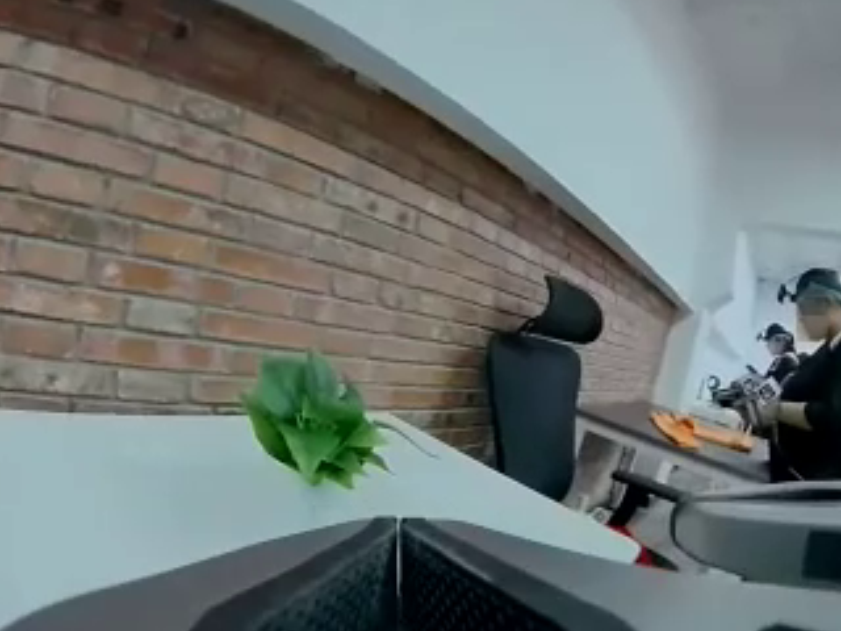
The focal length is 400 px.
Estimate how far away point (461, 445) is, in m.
1.128
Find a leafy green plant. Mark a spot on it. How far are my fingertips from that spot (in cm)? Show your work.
Where the fingertips would meet: pixel (418, 513), depth ~ 11.0 cm
Leafy green plant: pixel (308, 419), depth ~ 34.7 cm
Ahead = object depth - fingertip depth = 34.7 - 11.0 = 23.7 cm
Right of the fingertips ~ -8.2 cm
Down from the fingertips ~ 2.6 cm
Distance = sqrt(ahead**2 + right**2 + down**2) = sqrt(23.7**2 + (-8.2)**2 + 2.6**2) = 25.2 cm
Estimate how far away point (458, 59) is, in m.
0.675
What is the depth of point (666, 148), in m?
1.450
